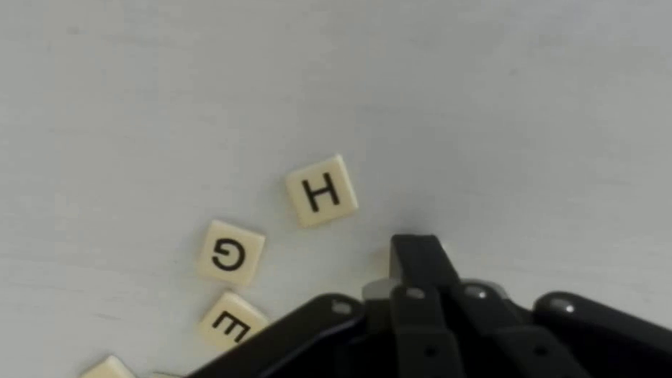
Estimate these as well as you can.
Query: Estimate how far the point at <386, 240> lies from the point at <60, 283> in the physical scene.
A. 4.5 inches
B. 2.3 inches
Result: A
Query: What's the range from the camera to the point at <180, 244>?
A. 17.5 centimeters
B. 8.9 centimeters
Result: A
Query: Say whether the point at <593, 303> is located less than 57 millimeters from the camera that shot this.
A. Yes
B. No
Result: B
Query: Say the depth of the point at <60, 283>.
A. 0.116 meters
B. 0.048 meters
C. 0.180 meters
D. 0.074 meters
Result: C
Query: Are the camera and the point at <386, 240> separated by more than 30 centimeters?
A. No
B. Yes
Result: A
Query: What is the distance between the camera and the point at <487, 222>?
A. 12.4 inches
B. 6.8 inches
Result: B
